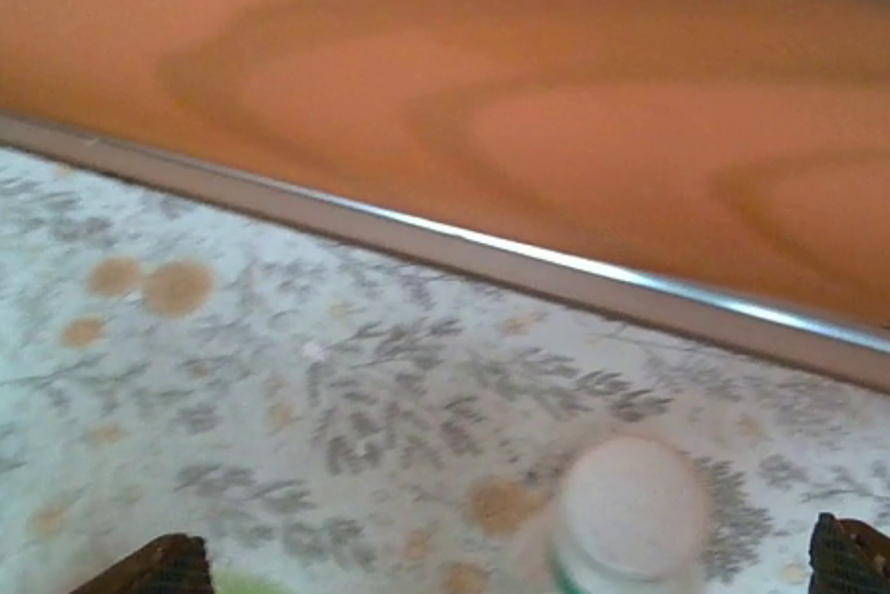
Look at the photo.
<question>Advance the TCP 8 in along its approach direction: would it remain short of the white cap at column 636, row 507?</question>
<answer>No</answer>
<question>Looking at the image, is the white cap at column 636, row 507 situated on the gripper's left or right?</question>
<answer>Right</answer>
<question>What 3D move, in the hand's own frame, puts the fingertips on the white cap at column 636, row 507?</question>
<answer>Right by 1.3 in; down by 2.5 in; forward by 3.2 in</answer>
